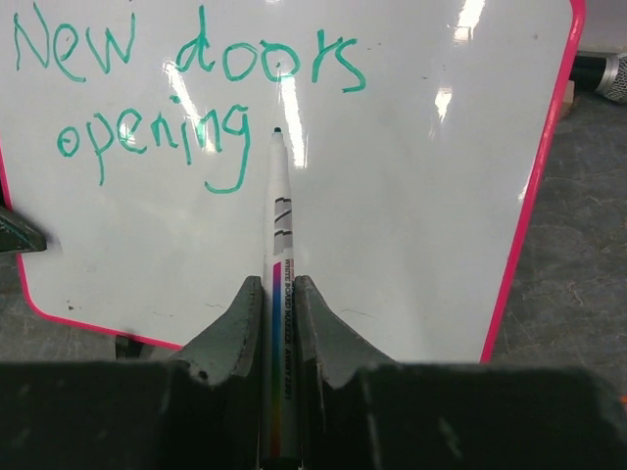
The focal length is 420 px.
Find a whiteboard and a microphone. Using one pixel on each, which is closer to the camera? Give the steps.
Whiteboard: at (144, 90), depth ~ 30.8 cm
Microphone: at (620, 75), depth ~ 42.4 cm
Comparison: 30.8 < 42.4
Answer: whiteboard
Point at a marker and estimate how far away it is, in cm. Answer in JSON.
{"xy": [279, 403], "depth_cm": 9.9}
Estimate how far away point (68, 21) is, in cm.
30.5
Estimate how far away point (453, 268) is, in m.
0.29
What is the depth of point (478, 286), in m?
0.29
